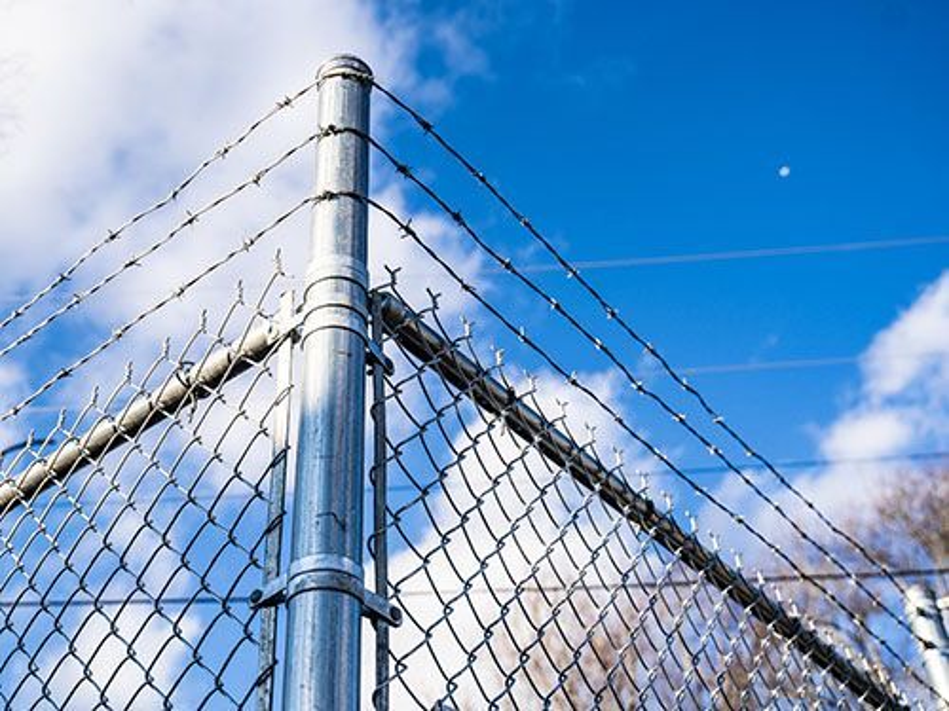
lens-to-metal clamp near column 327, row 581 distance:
153 centimetres
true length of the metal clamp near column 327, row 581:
14 centimetres
